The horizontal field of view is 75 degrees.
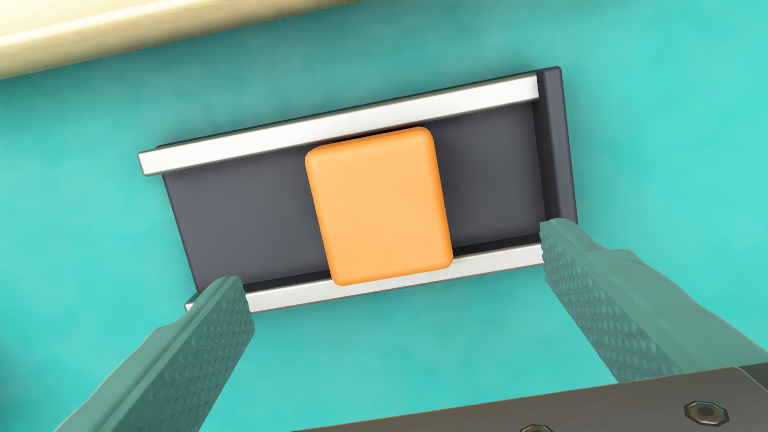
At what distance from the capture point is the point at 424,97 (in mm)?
217

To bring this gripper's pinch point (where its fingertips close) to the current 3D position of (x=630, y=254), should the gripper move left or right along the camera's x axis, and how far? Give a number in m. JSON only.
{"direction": "right", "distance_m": 0.064}

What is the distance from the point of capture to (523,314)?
26.6cm

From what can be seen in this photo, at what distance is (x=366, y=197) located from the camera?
0.683 feet

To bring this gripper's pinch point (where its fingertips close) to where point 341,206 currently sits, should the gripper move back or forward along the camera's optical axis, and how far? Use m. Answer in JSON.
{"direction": "forward", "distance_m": 0.025}

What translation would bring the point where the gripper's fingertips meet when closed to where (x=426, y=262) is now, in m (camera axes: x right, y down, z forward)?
(0.015, -0.003, 0.030)

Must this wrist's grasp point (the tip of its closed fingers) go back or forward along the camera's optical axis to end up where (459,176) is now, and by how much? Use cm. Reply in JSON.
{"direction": "forward", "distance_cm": 5.7}

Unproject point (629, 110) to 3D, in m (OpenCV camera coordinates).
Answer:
(0.118, -0.051, 0.238)

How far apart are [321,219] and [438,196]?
0.051 meters

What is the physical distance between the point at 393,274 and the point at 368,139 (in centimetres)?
5.9

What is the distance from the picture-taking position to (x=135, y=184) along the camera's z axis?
0.840 feet

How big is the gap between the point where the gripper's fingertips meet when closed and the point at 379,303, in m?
0.086

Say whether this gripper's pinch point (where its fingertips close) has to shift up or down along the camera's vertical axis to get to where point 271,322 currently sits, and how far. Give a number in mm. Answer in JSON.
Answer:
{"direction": "down", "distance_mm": 35}

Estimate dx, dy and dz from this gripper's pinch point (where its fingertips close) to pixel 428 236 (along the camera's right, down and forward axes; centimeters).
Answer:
(1.6, -1.5, 2.7)

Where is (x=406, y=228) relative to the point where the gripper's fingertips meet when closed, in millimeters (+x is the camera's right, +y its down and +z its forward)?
(7, -18, 27)

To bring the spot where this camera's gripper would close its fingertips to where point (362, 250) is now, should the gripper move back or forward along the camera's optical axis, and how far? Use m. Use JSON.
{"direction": "forward", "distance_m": 0.030}

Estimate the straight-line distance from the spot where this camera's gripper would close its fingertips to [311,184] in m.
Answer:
0.056

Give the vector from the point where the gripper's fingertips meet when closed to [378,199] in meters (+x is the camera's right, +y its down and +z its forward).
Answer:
(-0.005, -0.030, 0.024)

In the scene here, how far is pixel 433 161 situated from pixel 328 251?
2.34 inches

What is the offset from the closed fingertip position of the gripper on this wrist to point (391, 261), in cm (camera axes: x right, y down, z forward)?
(0.0, -0.4, 3.0)
